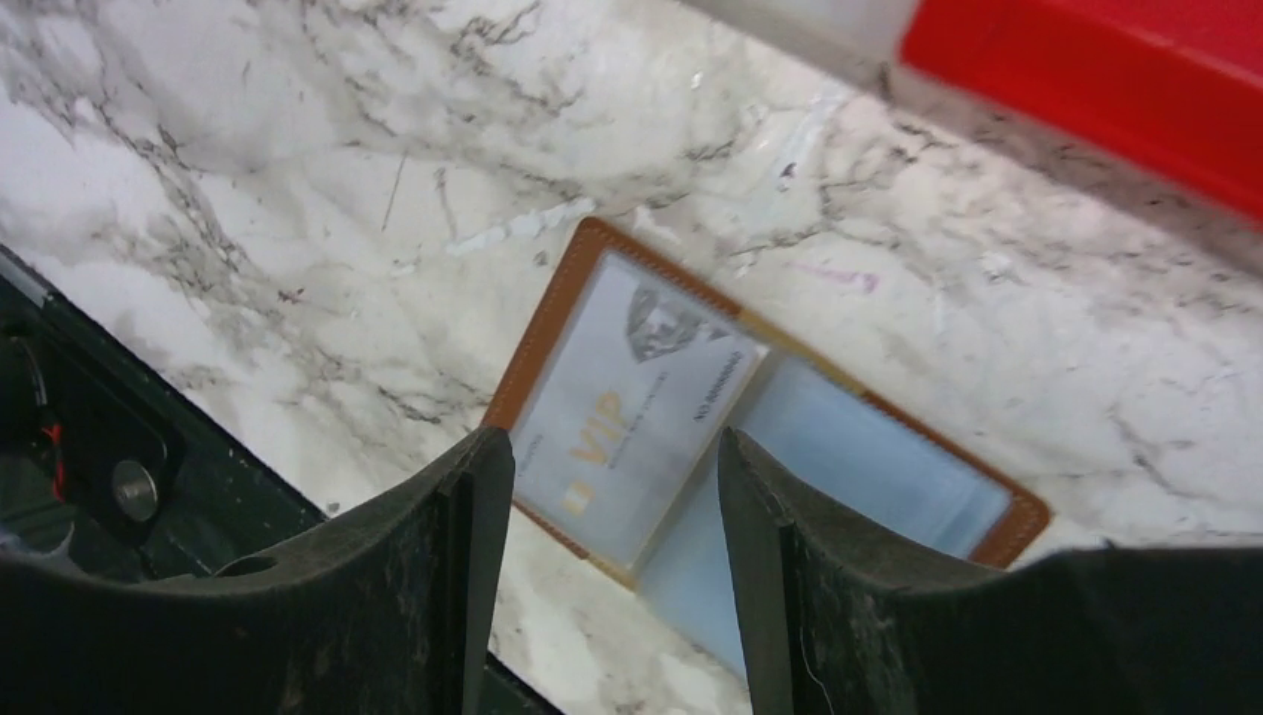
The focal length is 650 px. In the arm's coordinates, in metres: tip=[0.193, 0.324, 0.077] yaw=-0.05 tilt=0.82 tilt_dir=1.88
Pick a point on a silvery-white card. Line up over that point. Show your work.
Silvery-white card: at (651, 365)
Where the gripper would land: (682, 402)
Gap right in the picture ≈ -0.010 m
Gap up in the picture ≈ 0.012 m
Picture right, in the arm's axes = (cos(yaw), sin(yaw)) = (cos(-0.05), sin(-0.05)) = (0.999, -0.050)
Picture up, in the arm's axes = (-sin(yaw), cos(yaw)) = (0.050, 0.999)
Move = gap right · picture right + gap up · picture up = -0.010 · (0.999, -0.050) + 0.012 · (0.050, 0.999) = (-0.009, 0.012) m
Target = tip + move = (0.193, 0.324) + (-0.009, 0.012) = (0.184, 0.336) m
Length of the move = √((-0.009)² + 0.012²) = 0.015 m
Lined up before the move (within 0.02 m)? 0.015 < 0.02, so yes
